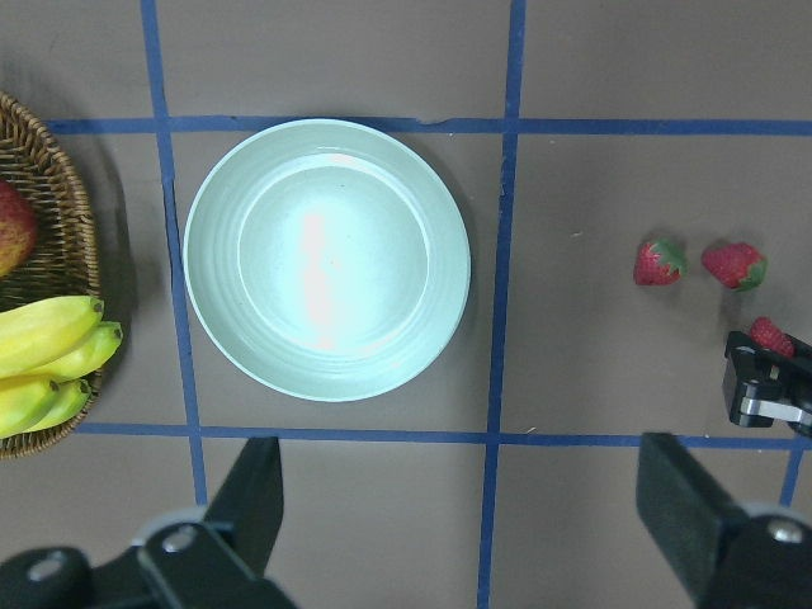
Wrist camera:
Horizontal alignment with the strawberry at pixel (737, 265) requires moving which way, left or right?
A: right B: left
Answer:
A
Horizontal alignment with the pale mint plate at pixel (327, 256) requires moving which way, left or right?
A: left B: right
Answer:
A
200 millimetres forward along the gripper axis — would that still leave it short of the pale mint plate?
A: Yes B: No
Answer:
A
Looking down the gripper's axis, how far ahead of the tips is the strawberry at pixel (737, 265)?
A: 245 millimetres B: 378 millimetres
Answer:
A
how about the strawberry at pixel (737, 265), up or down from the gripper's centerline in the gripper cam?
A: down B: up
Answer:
B
